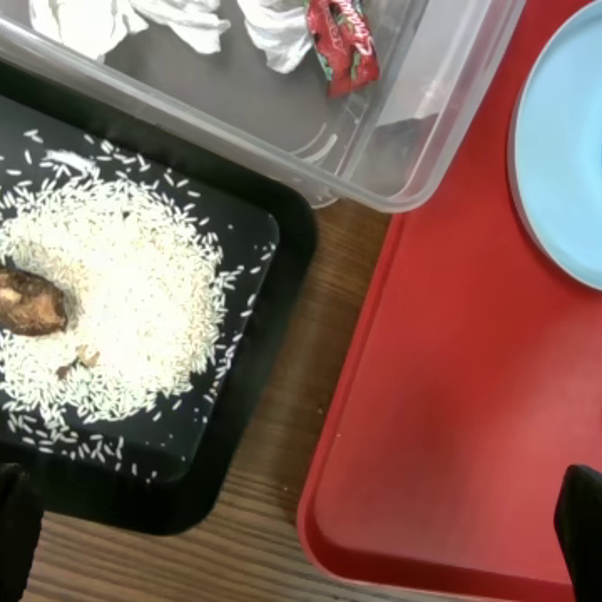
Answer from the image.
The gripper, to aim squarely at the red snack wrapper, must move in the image up.
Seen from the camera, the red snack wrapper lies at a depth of twenty-seven centimetres.
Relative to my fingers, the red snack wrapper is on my right.
